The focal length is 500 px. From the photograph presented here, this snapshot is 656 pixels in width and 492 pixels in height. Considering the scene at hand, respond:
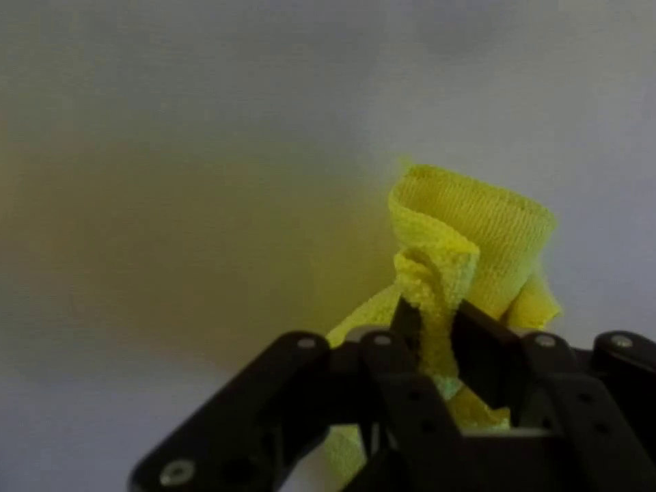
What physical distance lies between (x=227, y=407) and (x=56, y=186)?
0.569 ft

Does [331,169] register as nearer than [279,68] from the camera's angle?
No

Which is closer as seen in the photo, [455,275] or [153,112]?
[455,275]

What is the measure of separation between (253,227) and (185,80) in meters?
0.072

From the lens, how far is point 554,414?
92 mm

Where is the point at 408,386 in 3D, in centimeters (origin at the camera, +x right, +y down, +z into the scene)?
(1.6, 2.8, 10.1)

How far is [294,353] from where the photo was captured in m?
0.120

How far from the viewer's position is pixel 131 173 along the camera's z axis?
8.95 inches

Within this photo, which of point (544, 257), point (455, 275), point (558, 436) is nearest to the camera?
point (558, 436)

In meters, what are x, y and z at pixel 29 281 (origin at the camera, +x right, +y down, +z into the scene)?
(-0.147, 0.018, 0.250)

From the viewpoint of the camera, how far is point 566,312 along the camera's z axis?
28.1 centimetres

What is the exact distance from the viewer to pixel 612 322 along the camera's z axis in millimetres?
287

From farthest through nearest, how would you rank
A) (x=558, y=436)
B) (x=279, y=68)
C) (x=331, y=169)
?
(x=331, y=169) → (x=279, y=68) → (x=558, y=436)

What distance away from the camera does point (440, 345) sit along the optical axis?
0.152 m

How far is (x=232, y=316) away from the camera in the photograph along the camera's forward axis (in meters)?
0.267

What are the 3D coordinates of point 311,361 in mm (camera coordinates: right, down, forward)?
(-4, 27, 116)

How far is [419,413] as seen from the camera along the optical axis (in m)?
0.092

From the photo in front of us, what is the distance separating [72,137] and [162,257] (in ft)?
0.217

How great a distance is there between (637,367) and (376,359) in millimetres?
60

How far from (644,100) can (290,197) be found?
0.167m

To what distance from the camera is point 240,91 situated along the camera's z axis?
214 millimetres

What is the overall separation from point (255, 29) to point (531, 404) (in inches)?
6.76

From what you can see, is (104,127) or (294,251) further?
(294,251)
